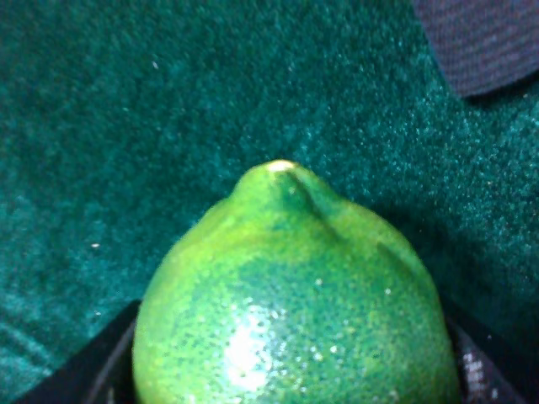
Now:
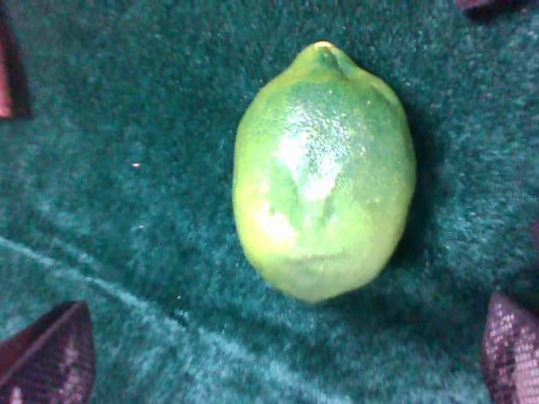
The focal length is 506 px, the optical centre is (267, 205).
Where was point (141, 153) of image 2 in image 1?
[101, 232]
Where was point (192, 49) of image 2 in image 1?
[163, 124]
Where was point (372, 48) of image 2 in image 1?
[360, 130]
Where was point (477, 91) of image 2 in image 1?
[476, 178]
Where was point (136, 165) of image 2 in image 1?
[95, 245]
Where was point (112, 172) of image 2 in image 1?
[68, 253]
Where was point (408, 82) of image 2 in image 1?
[398, 167]
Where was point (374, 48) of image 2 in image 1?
[362, 130]
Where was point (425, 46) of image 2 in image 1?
[418, 130]
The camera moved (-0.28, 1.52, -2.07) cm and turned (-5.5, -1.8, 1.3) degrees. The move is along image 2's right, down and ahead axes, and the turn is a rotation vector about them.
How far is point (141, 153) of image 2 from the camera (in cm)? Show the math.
Match in image 1: (101, 232)
Lens distortion: small
With the camera's turn undone = (101, 232) rotated by (5.5, 1.8, -1.3) degrees = (119, 187)
Shift in y = 187 − 153 = 34 px
Pixels from centre = 187 − 205 = -18 px
Depth = (focal length × move down − pixels from centre × move ahead) / shift = (506 × 1.52 − (-18) × (-2.07)) / 34 = (769.12 − 37.26) / 34 = 731.86 / 34 = 21.5 cm
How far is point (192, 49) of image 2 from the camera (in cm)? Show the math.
Match in image 1: (163, 124)
Lens distortion: small
With the camera's turn undone = (163, 124) rotated by (5.5, 1.8, -1.3) degrees = (175, 76)
Shift in y = 76 − 49 = 27 px
Pixels from centre = 76 − 205 = -129 px
Depth = (focal length × move down − pixels from centre × move ahead) / shift = (506 × 1.52 − (-129) × (-2.07)) / 27 = (769.12 − 267.03) / 27 = 502.09 / 27 = 18.6 cm
